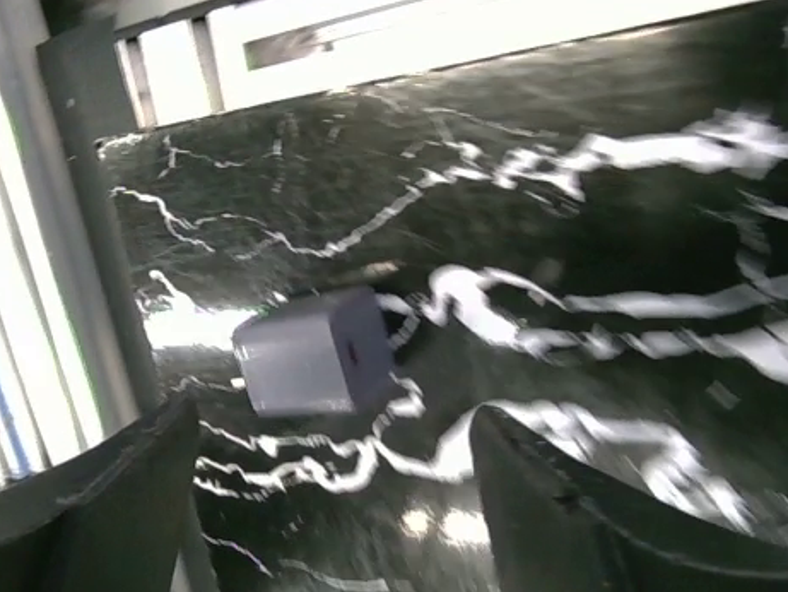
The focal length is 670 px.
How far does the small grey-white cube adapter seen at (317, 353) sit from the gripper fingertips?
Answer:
0.027 metres
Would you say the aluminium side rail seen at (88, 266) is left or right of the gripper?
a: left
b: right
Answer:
a
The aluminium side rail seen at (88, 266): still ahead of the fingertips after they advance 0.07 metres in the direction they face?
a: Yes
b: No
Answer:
a
